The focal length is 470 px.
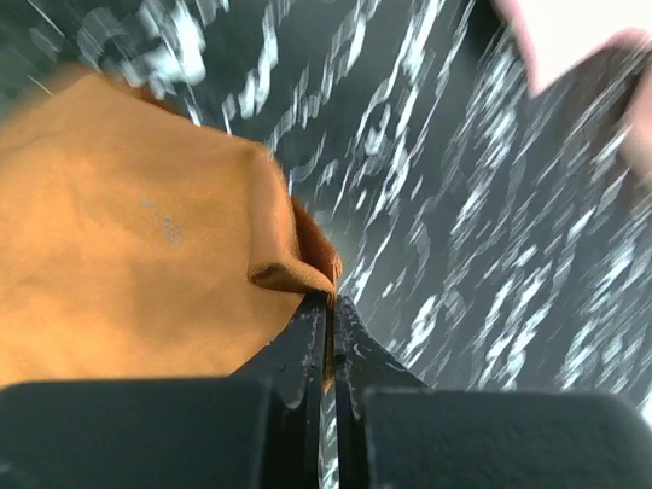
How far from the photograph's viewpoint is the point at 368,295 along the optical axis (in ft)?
1.36

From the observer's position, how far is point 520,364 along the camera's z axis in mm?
558

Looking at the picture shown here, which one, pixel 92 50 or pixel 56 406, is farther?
pixel 92 50

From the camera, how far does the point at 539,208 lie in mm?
505

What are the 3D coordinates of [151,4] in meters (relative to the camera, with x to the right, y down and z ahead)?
(-0.104, -0.144, 0.282)

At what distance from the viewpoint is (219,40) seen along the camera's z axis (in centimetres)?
30.6

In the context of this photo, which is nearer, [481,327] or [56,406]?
[56,406]

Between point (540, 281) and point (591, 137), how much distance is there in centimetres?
17.4

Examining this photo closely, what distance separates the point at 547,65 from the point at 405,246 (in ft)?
0.68

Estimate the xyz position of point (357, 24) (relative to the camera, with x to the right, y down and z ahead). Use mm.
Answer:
(24, -165, 350)

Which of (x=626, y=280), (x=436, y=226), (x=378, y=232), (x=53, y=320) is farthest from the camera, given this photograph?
(x=626, y=280)

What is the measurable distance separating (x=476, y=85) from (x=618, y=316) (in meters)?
0.44

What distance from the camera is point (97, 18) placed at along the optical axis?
0.27 metres

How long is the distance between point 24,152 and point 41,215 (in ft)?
0.11

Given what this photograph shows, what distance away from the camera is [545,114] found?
475mm

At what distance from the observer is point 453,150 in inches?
16.77

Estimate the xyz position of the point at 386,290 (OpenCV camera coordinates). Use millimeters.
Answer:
(55, 41, 426)

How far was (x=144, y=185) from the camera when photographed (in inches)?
9.26

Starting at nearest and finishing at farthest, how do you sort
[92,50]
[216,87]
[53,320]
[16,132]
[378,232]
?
[53,320]
[16,132]
[92,50]
[216,87]
[378,232]

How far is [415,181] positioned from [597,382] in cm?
47.6

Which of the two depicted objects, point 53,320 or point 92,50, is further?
point 92,50

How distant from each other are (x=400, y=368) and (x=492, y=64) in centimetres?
40.9

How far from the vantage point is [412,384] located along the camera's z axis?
0.258ft
